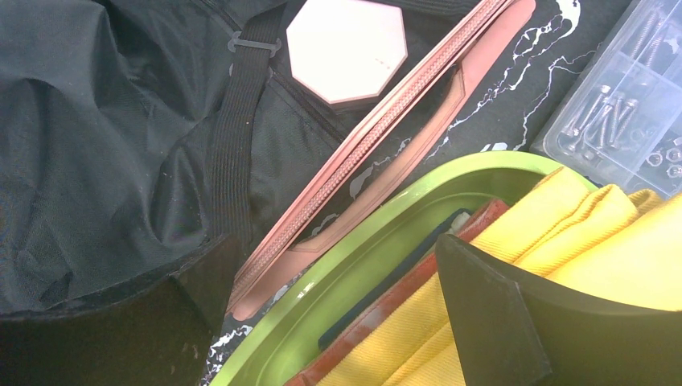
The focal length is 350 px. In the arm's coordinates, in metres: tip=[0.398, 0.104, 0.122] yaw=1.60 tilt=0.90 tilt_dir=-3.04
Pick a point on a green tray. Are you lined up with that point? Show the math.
Green tray: pixel (484, 176)
Going straight down, the gripper lands at: (342, 235)
Error right in the picture ≈ 0.076 m
Error up in the picture ≈ 0.030 m
Picture right, in the arm's axes = (cos(yaw), sin(yaw)) = (cos(1.60), sin(1.60)) = (-0.029, 1.000)
Picture up, in the arm's axes = (-sin(yaw), cos(yaw)) = (-1.000, -0.029)
Move = error right * picture right + error up * picture up = 0.076 * (-0.029, 1.000) + 0.030 * (-1.000, -0.029) = (-0.032, 0.075) m
New position = tip + move = (0.398, 0.104) + (-0.032, 0.075) = (0.366, 0.179) m
Distance to move = sqrt((-0.032)^2 + 0.075^2) = 0.082 m
Lined up (within 0.02 m)? 0.082 >= 0.02, so no
